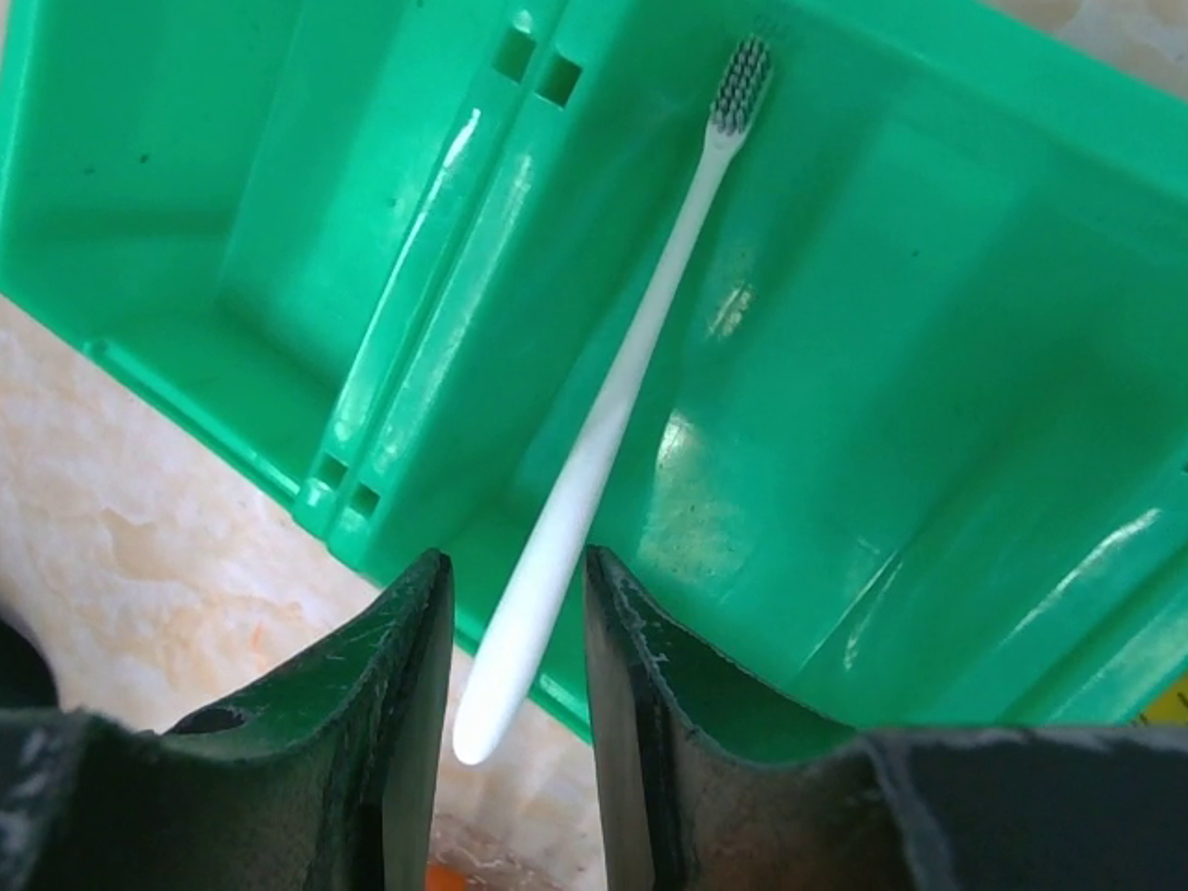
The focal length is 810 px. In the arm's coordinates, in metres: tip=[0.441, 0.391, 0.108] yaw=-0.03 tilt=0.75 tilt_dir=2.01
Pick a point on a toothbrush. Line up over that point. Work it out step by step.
Toothbrush: pixel (518, 632)
Where the gripper would land: (596, 499)
Offset right in the image: about -0.015 m
Offset up in the image: about -0.032 m
Image right, in the arm's axes = (cos(yaw), sin(yaw)) = (cos(-0.03), sin(-0.03)) = (1.000, -0.030)
Image up, in the arm's axes = (-sin(yaw), cos(yaw)) = (0.030, 1.000)
Move = offset right * image right + offset up * image up = -0.015 * (1.000, -0.030) + (-0.032) * (0.030, 1.000) = (-0.016, -0.032) m
Goal = tip + move = (0.441, 0.391) + (-0.016, -0.032) = (0.425, 0.359) m
Distance to move = sqrt((-0.016)^2 + (-0.032)^2) = 0.036 m
Lined up to begin with (within 0.02 m)? 0.036 >= 0.02, so no
